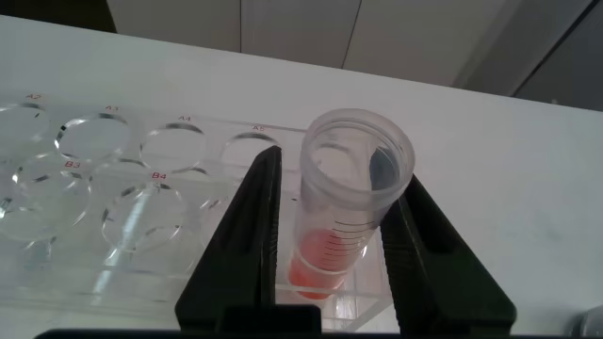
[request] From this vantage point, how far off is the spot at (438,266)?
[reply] 7.3cm.
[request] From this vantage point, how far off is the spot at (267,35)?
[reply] 109.9cm.
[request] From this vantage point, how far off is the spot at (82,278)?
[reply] 16.0cm.
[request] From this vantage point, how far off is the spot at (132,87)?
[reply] 26.0cm.
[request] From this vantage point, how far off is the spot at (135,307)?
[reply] 15.7cm.
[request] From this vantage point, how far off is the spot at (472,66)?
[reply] 83.7cm.
